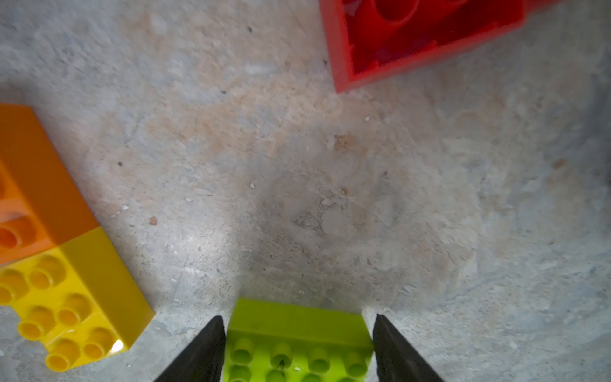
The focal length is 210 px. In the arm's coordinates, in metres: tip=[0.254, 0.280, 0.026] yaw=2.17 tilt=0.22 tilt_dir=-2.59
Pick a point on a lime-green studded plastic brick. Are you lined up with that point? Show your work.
Lime-green studded plastic brick: at (298, 342)
Where the gripper would land: (297, 324)
Gap right in the image ≈ 0.000 m
Gap up in the image ≈ -0.001 m
Image right, in the arm's axes = (cos(yaw), sin(yaw)) = (cos(2.17), sin(2.17)) = (-0.564, 0.826)
Image up, in the arm's axes = (-sin(yaw), cos(yaw)) = (-0.826, -0.564)
Move = gap right × image right + gap up × image up = 0.000 × (-0.564, 0.826) + (-0.001) × (-0.826, -0.564) = (0.001, 0.001) m
Target = tip + move = (0.254, 0.280) + (0.001, 0.001) = (0.255, 0.281) m
Length of the move = √(0.001² + 0.001²) = 0.001 m
Lined up (within 0.02 m)? 0.001 < 0.02, so yes
